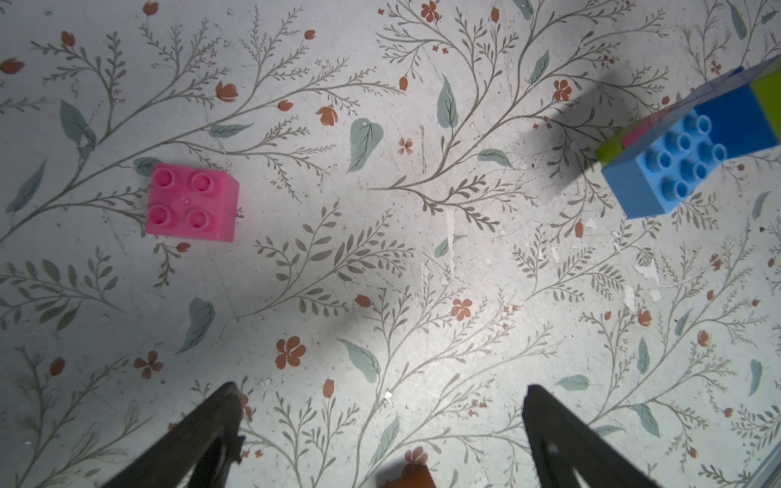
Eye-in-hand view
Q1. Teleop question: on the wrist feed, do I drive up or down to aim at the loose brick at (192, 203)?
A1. up

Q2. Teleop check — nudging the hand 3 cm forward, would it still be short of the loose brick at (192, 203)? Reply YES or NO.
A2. YES

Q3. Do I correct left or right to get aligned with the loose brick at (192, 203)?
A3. left

